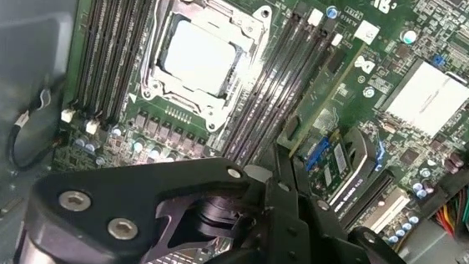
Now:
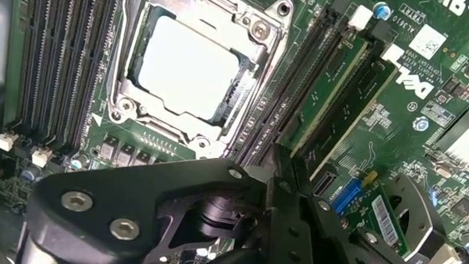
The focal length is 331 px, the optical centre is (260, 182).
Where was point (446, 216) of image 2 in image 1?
[396, 165]
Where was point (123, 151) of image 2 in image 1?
[152, 121]
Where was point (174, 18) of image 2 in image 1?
[190, 22]
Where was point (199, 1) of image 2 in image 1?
[206, 9]
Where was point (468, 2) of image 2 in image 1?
[391, 4]
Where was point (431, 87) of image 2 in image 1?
[373, 64]
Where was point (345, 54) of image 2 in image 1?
[308, 43]
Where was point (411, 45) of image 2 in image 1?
[355, 35]
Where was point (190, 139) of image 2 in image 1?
[202, 110]
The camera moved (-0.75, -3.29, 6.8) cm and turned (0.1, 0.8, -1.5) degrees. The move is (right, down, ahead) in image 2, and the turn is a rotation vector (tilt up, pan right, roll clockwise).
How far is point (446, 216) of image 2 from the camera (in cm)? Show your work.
In image 1: (396, 165)
Lens distortion: small
Without the rotation = (396, 165) rotated by (-0.1, -0.8, 1.5) degrees = (391, 169)
Parallax in x = 391 - 446 = -55 px
Pixels from centre = 391 - 260 = 131 px
Depth = (focal length × move right - pixels from centre × move ahead) / parallax = (331 × (-0.75) - 131 × 6.8) / (-55) = (-248.25 - 890.8) / (-55) = -1139.05 / (-55) = 20.7 cm
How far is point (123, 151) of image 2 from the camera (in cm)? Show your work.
In image 1: (152, 121)
Lens distortion: small
Without the rotation = (152, 121) rotated by (-0.1, -0.8, 1.5) degrees = (149, 118)
Parallax in y = 118 - 151 = -33 px
Pixels from centre = 118 - 182 = -64 px
Depth = (focal length × move down - pixels from centre × move ahead) / parallax = (331 × (-3.29) - (-64) × 6.8) / (-33) = (-1088.99 - (-435.2)) / (-33) = -653.79 / (-33) = 19.8 cm
